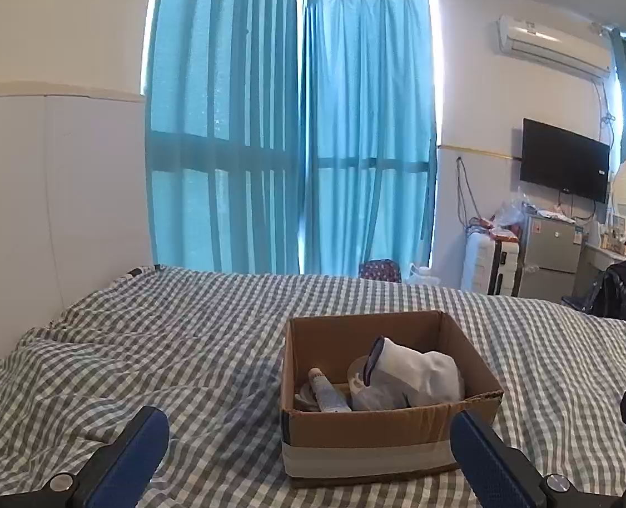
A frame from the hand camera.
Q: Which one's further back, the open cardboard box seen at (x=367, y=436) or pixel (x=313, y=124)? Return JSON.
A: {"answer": "pixel (x=313, y=124)"}
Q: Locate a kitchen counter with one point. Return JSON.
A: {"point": null}
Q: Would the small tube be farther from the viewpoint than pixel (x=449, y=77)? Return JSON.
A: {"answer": false}
